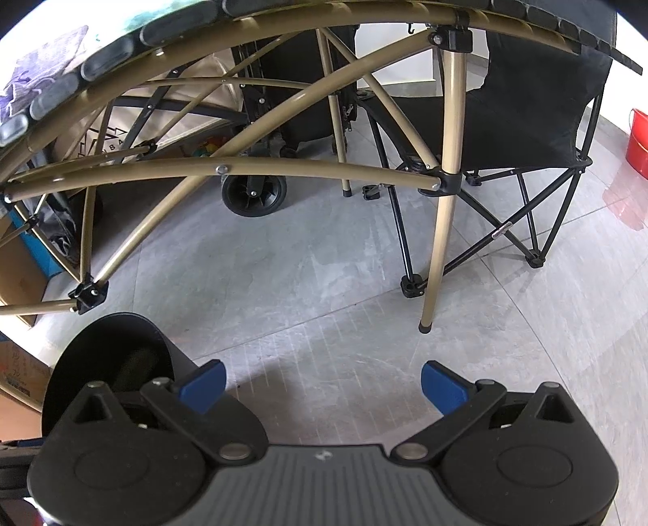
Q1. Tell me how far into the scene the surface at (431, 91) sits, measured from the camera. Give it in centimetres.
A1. 116.4 cm.

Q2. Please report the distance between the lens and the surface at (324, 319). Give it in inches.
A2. 22.3 in.

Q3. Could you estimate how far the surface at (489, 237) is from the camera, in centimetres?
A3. 46.7 cm.

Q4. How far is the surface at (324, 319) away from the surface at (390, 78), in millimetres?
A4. 1221 mm.

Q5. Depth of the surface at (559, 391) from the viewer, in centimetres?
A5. 6.9 cm.

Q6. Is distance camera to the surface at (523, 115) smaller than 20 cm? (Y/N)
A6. N.

